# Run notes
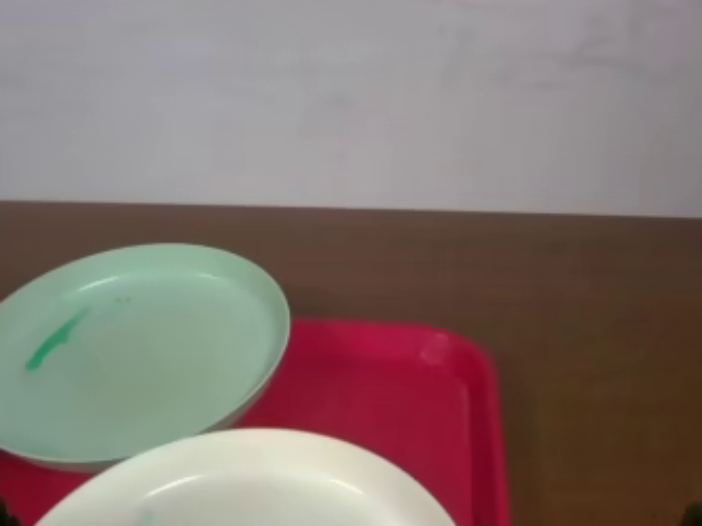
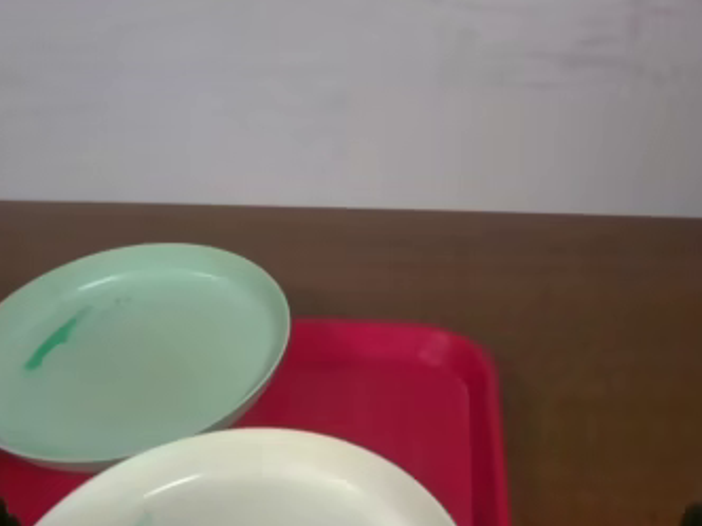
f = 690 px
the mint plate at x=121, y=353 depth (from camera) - 41.1 cm
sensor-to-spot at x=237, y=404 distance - 35.8 cm
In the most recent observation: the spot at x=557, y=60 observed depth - 54.7 cm
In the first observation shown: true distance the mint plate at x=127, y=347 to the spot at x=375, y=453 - 17.0 cm
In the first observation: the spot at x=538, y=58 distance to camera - 54.8 cm
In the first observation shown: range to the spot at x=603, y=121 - 56.4 cm
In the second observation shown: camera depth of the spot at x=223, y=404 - 37.2 cm
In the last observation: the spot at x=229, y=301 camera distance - 44.6 cm
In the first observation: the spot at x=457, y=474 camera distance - 33.3 cm
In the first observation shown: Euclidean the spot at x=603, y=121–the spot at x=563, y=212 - 8.4 cm
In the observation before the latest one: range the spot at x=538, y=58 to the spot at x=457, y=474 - 35.5 cm
